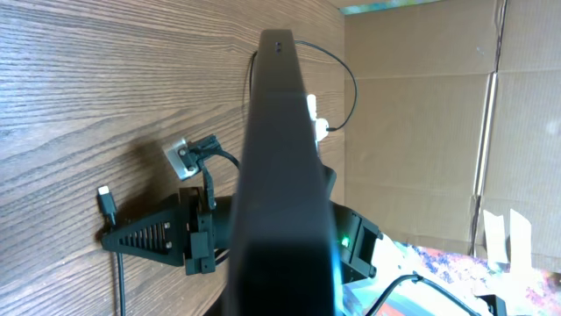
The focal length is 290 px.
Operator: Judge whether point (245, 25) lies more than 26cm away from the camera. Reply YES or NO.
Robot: YES
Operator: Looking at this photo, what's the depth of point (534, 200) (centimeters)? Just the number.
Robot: 83.8
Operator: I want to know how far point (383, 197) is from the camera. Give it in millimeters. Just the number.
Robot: 1048
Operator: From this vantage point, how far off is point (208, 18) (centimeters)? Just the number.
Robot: 39.8
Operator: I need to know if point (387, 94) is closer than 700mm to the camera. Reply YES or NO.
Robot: NO
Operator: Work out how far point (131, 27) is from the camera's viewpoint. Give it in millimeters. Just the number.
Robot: 300
